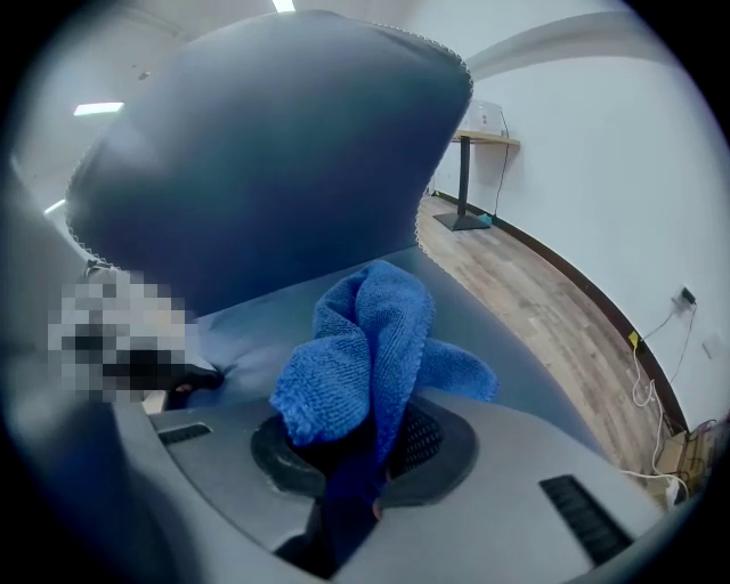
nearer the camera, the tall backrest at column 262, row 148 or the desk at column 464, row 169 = the tall backrest
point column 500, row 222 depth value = 48.7 inches
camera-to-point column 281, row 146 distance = 4.5 inches
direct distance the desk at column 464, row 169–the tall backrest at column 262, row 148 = 62.0 inches
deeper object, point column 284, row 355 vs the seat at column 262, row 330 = the seat at column 262, row 330
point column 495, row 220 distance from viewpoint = 50.7 inches
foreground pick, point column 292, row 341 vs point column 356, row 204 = point column 292, row 341
